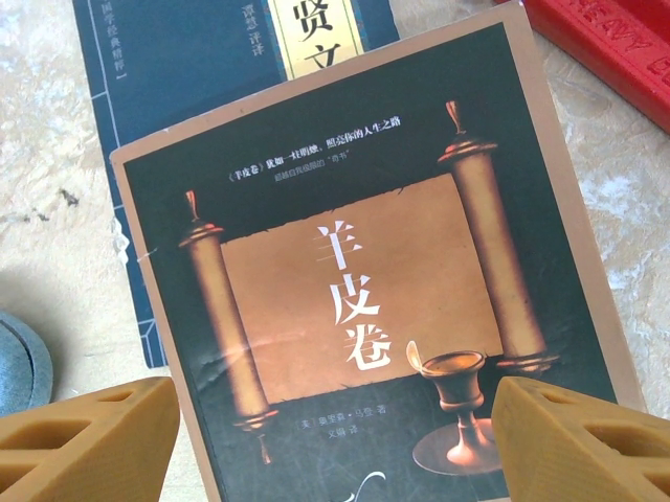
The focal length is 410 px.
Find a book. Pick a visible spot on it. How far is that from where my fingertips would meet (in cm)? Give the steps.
Where the fingertips would meet: at (335, 397), depth ≈ 9.4 cm
Book: at (363, 235), depth ≈ 13.2 cm
Forward = object depth - fingertip depth = 13.2 - 9.4 = 3.8 cm
Right of the fingertips ≈ 0.9 cm
Down from the fingertips ≈ -3.8 cm
Total distance = sqrt(forward^2 + right^2 + down^2) = sqrt(3.8^2 + 0.9^2 + (-3.8)^2) = 5.4 cm
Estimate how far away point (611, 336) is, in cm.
11.7
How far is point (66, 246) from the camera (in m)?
0.186
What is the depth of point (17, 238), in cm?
19.1
